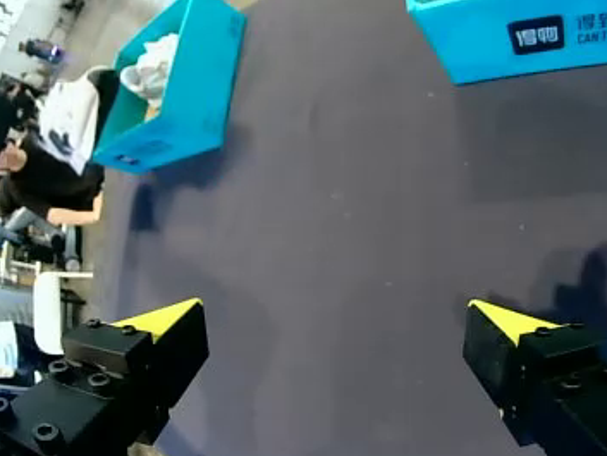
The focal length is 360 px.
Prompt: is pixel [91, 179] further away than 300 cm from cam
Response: no

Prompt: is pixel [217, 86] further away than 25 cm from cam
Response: yes

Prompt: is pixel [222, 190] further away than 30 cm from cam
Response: yes

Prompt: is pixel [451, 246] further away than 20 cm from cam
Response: yes

